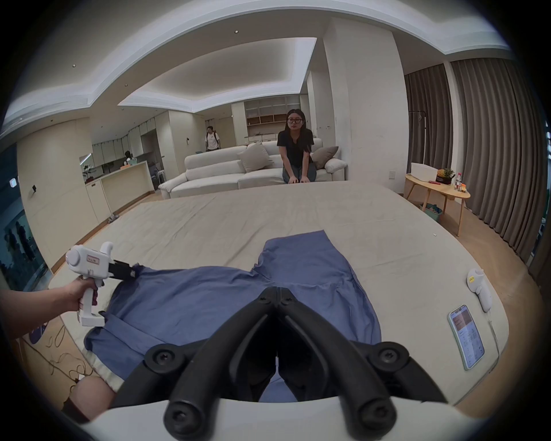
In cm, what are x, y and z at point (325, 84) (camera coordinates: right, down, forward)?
(110.2, -297.2, 263.1)

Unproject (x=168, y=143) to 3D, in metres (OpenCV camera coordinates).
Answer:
(-3.293, -2.364, 3.972)

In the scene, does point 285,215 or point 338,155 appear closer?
point 285,215

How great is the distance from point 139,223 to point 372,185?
56.44 inches

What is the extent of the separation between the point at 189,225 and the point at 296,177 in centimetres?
131.5

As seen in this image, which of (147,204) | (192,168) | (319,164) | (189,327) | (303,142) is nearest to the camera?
(189,327)

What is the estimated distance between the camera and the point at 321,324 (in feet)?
0.242

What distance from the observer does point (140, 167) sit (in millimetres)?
3269

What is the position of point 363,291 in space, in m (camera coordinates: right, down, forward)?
(0.173, 0.138, 0.271)

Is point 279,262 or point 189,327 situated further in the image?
point 279,262

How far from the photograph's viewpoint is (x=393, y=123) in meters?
1.308

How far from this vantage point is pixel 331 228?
512 mm

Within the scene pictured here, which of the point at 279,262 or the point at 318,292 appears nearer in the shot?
the point at 318,292

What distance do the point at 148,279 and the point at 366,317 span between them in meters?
0.538

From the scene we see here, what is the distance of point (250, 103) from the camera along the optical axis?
184.44 inches

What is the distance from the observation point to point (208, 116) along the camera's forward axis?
5504 mm

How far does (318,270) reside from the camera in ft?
1.130

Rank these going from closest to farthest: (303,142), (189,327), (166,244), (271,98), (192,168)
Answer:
(189,327)
(166,244)
(303,142)
(192,168)
(271,98)

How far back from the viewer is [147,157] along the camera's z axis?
4.301 metres

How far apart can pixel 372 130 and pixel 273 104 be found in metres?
4.532

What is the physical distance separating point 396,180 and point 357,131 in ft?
2.599

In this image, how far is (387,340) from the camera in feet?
0.616

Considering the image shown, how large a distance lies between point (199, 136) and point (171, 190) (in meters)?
4.564
